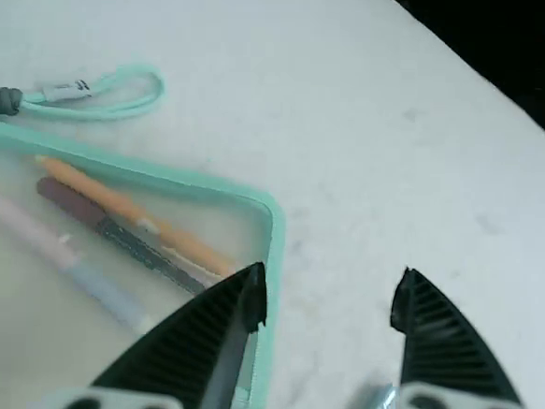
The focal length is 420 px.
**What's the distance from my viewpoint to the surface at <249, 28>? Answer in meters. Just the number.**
0.332

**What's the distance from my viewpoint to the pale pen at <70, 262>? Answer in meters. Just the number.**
0.226

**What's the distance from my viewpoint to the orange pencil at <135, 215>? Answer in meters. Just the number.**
0.240

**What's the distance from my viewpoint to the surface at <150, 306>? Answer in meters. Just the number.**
0.231

